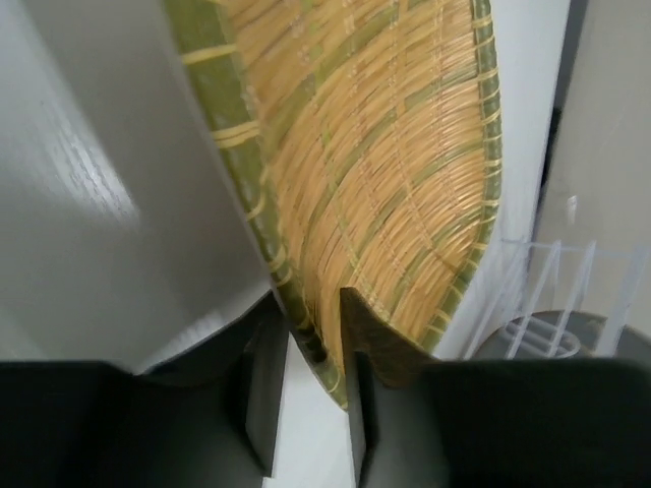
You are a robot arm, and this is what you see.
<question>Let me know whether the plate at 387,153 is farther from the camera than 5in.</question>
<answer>Yes.</answer>
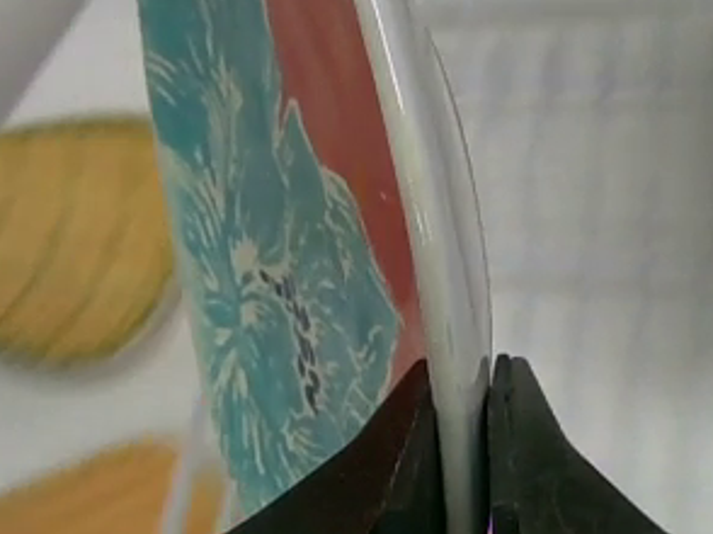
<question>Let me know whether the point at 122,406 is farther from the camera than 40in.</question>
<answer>No.</answer>
